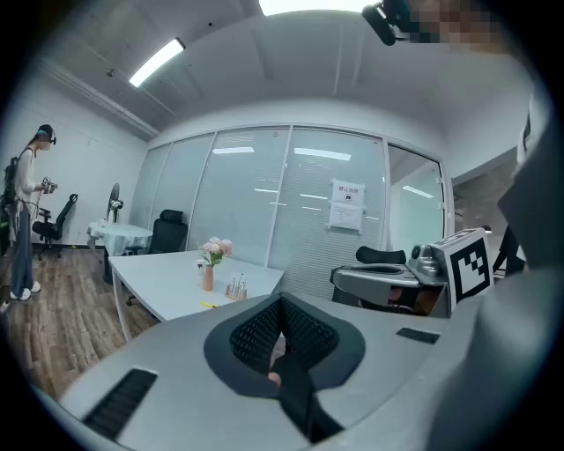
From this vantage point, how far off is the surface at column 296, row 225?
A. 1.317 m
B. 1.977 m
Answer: A
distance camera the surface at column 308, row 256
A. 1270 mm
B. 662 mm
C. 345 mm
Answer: A
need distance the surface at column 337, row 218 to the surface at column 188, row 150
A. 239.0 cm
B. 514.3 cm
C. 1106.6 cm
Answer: A
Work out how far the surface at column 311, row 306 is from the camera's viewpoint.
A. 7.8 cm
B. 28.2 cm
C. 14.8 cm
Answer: A
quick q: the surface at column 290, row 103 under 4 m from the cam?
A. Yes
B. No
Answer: A
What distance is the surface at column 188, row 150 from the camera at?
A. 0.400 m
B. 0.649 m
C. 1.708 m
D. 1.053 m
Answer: C
